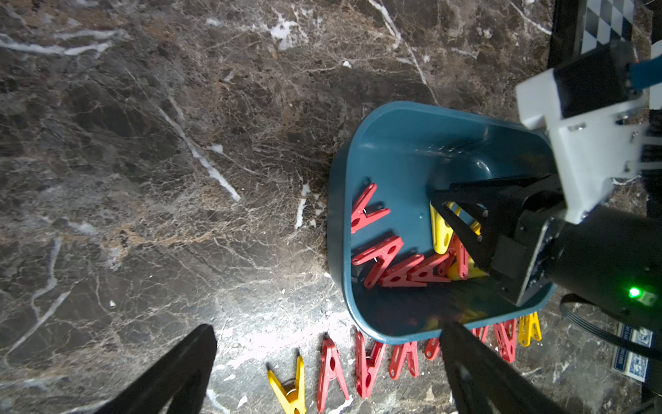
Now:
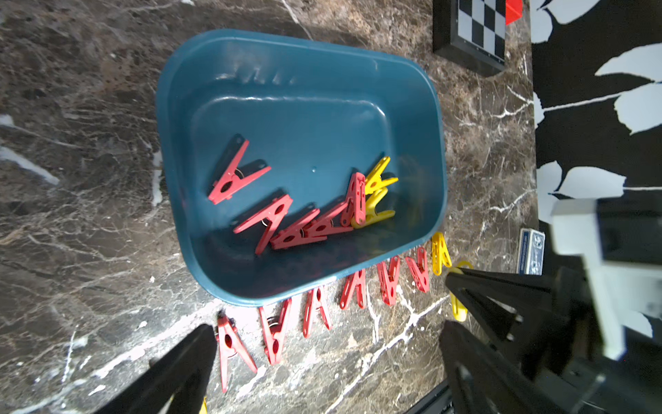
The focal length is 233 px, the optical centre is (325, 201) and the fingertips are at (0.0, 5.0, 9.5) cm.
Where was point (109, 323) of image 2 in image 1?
[248, 322]
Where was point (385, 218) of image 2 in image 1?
[479, 275]
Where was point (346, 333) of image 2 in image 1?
[426, 384]
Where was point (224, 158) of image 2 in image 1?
[357, 196]
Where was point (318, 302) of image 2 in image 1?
[409, 346]
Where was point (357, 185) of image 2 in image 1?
[460, 239]
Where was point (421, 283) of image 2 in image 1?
[507, 351]
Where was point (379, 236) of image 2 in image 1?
[475, 293]
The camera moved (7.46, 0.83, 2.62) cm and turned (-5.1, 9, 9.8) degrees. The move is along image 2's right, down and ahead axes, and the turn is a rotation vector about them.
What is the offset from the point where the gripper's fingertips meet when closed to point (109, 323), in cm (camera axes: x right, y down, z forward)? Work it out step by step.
In image 1: (248, 322)
Lens distortion: small
Corrected for the turn = (248, 322) rotated by (5.1, -9, -9.8) degrees = (231, 317)
Disparity in x = 231 - 109 = 122 px
Pixels from centre = 231 - 325 = -94 px
Depth = (focal length × move right - pixels from centre × move ahead) / disparity = (233 × 7.46 - (-94) × 2.62) / 122 = (1738.18 - (-246.28)) / 122 = 1984.46 / 122 = 16.3 cm
Right of the camera ≈ -15.2 cm
Down from the camera ≈ 8.1 cm
From the fingertips = (right, down, depth) - fingertips = (-15.2, 8.1, 16.3) - (0.0, 5.0, 9.5) = (-15.2, 3.1, 6.8) cm
Is that point where the fingertips would close? no
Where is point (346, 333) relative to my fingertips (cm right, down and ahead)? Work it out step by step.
In image 1: (426, 384)
Lens distortion: small
Corrected for the turn = (426, 384) rotated by (5.1, -9, -9.8) degrees = (405, 329)
Disparity in x = 405 - 346 = 59 px
Pixels from centre = 405 - 325 = 80 px
Depth = (focal length × move right - pixels from centre × move ahead) / disparity = (233 × 7.46 - 80 × 2.62) / 59 = (1738.18 - 209.6) / 59 = 1528.58 / 59 = 25.9 cm
Right of the camera ≈ 2.4 cm
Down from the camera ≈ 13.8 cm
From the fingertips = (right, down, depth) - fingertips = (2.4, 13.8, 25.9) - (0.0, 5.0, 9.5) = (2.4, 8.8, 16.4) cm
Is that point where the fingertips would close? no
